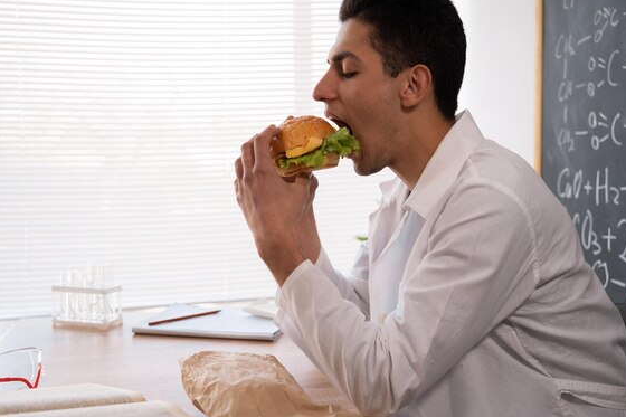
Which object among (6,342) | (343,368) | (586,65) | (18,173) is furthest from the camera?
(18,173)

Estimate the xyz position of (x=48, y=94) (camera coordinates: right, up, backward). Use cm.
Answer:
(-128, 55, -371)

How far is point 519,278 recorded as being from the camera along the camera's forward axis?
57.4 inches

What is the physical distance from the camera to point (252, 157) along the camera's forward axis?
1.78 metres

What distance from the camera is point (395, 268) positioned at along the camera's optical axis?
1.72 metres

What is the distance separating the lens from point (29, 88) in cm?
368

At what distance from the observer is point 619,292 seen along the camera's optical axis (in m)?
2.84

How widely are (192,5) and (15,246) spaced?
1483 millimetres

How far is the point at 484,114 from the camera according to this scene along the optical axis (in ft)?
13.4

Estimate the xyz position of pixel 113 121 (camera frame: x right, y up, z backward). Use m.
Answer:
(-1.00, 0.44, -3.81)

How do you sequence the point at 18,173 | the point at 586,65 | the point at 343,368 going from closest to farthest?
the point at 343,368 → the point at 586,65 → the point at 18,173

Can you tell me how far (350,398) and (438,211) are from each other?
0.41 m

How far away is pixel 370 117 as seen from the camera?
1.79 metres

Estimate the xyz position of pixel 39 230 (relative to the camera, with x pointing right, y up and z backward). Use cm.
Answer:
(-134, -11, -373)

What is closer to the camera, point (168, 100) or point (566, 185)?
point (566, 185)

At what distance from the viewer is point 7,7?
11.9 feet

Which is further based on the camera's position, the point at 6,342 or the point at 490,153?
the point at 6,342

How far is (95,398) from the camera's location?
1.29 meters

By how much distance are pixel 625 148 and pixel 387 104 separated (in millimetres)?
1368

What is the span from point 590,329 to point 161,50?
285 centimetres

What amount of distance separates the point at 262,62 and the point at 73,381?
2.61m

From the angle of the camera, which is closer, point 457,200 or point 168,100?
point 457,200

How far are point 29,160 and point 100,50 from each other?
2.08ft
